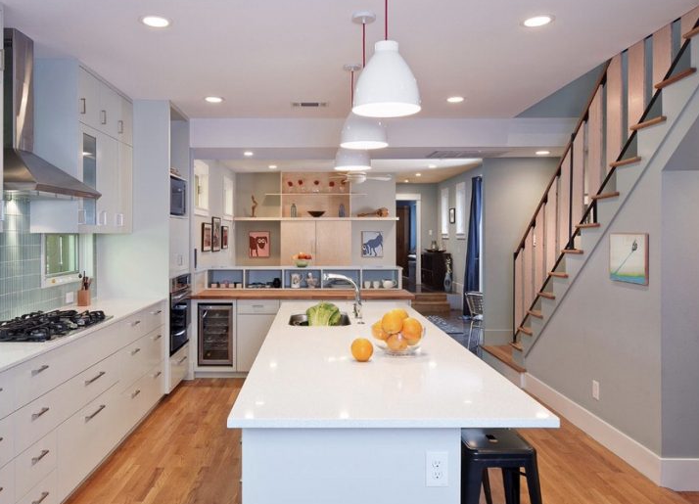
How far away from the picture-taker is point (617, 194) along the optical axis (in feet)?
11.9

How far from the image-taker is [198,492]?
124 inches

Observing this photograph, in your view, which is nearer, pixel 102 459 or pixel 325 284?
pixel 102 459

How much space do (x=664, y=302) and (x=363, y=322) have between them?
68.3 inches

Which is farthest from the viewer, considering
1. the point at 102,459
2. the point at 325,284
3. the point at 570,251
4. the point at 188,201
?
the point at 325,284

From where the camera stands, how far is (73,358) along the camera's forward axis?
3024 mm

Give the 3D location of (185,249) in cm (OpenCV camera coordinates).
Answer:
(-157, -3, 547)

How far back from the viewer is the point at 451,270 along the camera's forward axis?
11.4 meters

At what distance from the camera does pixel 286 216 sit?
9.53 meters

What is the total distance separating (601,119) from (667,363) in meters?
1.79

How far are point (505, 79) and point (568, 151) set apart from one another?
3.01 feet

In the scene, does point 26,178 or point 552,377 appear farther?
point 552,377

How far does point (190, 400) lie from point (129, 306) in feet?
3.91

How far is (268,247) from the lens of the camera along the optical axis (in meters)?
9.72

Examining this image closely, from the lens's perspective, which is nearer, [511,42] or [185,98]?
[511,42]

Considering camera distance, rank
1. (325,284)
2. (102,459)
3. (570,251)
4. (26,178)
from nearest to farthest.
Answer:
(26,178)
(102,459)
(570,251)
(325,284)

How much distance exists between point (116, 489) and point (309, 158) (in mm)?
3808

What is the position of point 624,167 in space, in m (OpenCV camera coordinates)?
(1.73, -0.53, 3.58)

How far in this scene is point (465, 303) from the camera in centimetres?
984

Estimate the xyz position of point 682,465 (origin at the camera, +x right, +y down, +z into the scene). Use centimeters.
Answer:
(188, 120, 318)

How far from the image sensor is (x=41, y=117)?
3638 mm

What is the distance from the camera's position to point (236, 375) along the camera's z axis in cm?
576

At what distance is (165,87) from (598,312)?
3.56m
